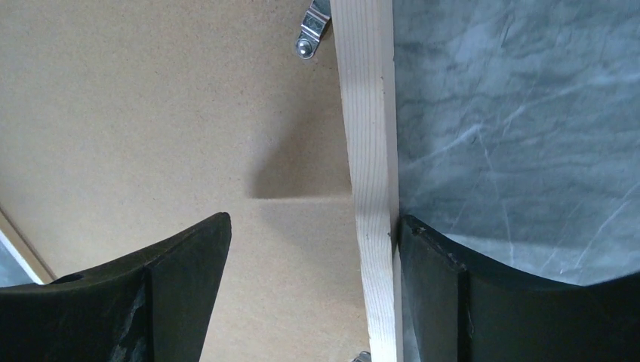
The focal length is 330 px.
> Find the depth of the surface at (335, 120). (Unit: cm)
approximately 13.2 cm
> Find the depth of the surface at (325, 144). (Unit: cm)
approximately 13.9 cm
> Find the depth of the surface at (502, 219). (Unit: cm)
approximately 13.4 cm
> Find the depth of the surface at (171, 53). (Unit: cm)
approximately 14.5 cm
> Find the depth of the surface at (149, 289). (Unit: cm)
approximately 8.0 cm
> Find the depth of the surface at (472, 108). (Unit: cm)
approximately 11.7 cm
